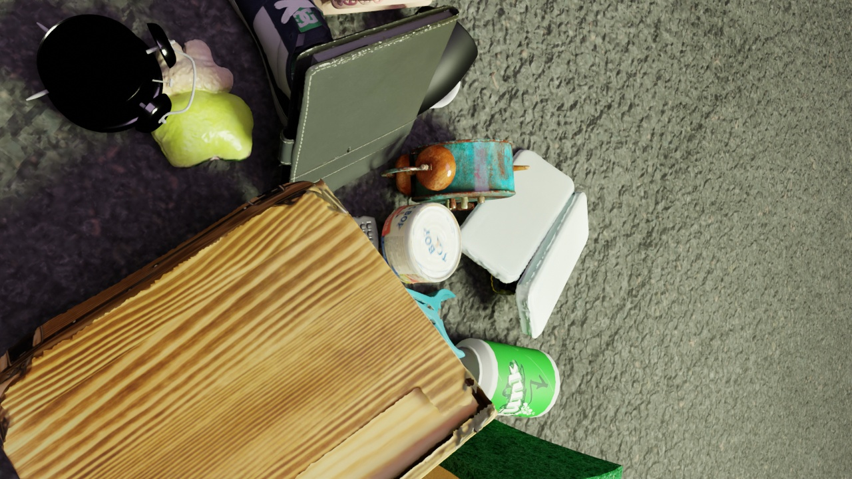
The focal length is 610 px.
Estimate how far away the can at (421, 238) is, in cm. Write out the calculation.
Edges: (421, 203), (421, 283)
Physical size ≈ 8.5 cm
Size in pixels = 283 − 203 = 80 px
Depth = focal length × physical size ÷ size in pixels = 610 × 8.5 ÷ 80 = 64.8 cm
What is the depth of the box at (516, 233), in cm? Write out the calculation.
Edges: (518, 150), (535, 338)
Physical size ≈ 23.9 cm
Size in pixels = √((535 − 518)² + (338 − 150)²) = 189 px
Depth = focal length × physical size ÷ size in pixels = 610 × 23.9 ÷ 189 = 77.1 cm
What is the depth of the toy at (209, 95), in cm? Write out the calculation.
Edges: (192, 39), (192, 166)
Physical size ≈ 11.5 cm
Size in pixels = 166 − 39 = 127 px
Depth = focal length × physical size ÷ size in pixels = 610 × 11.5 ÷ 127 = 55.2 cm
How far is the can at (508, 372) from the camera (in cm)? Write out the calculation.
Edges: (461, 361), (560, 380)
Physical size ≈ 12.5 cm
Size in pixels = √((560 − 461)² + (380 − 361)²) = 101 px
Depth = focal length × physical size ÷ size in pixels = 610 × 12.5 ÷ 101 = 75.5 cm
